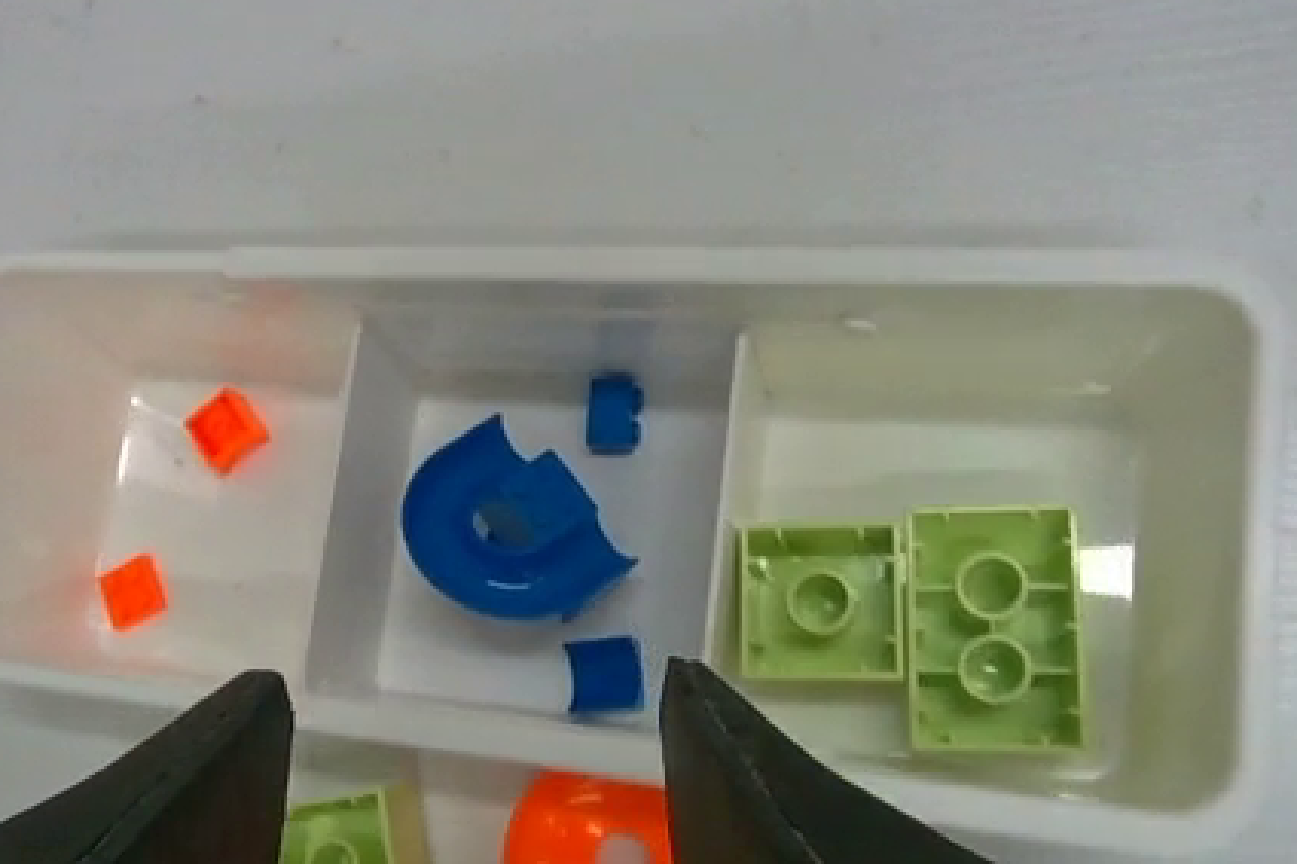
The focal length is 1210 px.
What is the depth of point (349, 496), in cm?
27.1
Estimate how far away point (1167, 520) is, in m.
0.226
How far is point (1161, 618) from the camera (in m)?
0.225
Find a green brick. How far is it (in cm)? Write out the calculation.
Location: (993, 572)
Edge pixels: (992, 507), (998, 748)
Apparent size = sqrt((998 - 992)^2 + (748 - 507)^2) = 241 px
Actual size: about 4.6 cm
Depth = focal length * actual size / apparent size = 1210 * 4.6 / 241 = 23.1 cm
